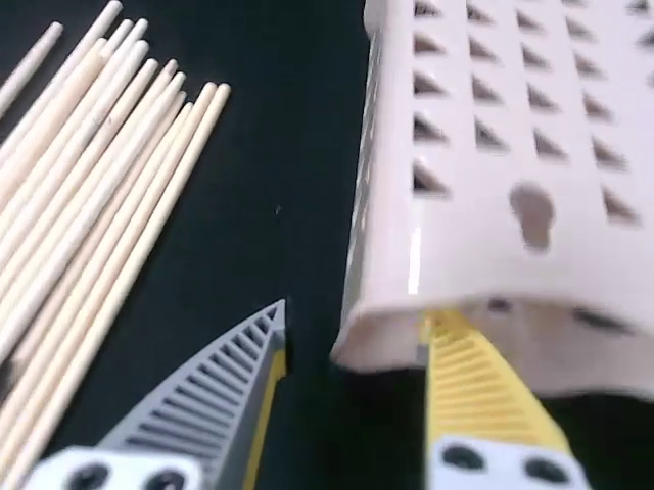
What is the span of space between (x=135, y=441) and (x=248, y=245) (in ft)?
0.369

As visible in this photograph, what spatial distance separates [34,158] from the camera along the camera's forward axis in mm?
198

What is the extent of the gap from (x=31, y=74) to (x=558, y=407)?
0.263 meters

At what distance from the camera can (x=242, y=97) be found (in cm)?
22.0

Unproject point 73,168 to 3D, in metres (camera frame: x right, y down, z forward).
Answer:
(-0.102, -0.030, 0.197)

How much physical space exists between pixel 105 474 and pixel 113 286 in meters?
0.114

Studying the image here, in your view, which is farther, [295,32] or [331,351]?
[295,32]

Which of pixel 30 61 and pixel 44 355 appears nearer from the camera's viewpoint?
pixel 44 355

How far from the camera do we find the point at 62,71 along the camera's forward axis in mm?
219

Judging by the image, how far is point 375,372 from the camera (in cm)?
16.7

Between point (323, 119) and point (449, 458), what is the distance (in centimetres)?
17.0

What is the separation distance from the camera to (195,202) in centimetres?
19.5

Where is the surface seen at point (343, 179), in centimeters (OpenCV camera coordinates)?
(1.2, -2.6, 20.4)

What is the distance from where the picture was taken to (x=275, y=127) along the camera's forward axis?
214mm

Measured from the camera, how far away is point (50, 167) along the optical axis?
0.198 m

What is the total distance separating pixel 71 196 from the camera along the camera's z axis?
0.630ft

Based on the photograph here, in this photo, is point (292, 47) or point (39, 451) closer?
point (39, 451)
